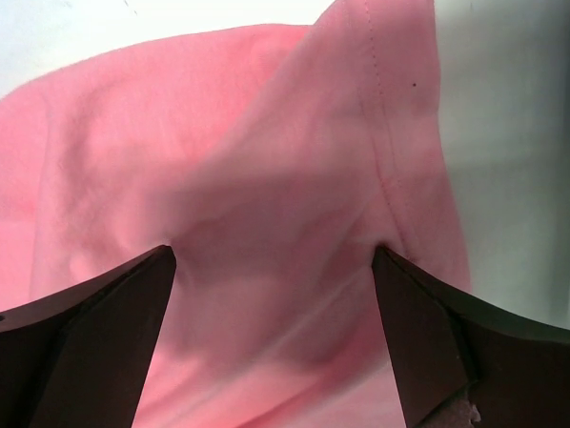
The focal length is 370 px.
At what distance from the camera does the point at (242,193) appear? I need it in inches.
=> 5.4 in, roughly.
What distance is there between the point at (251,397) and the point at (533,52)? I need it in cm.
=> Just about 17.1 cm.
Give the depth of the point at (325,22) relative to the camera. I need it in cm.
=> That's 12.0 cm.
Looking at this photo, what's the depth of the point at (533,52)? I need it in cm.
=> Approximately 12.3 cm.
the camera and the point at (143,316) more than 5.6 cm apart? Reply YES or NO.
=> YES
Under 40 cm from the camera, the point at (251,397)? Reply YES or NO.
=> YES
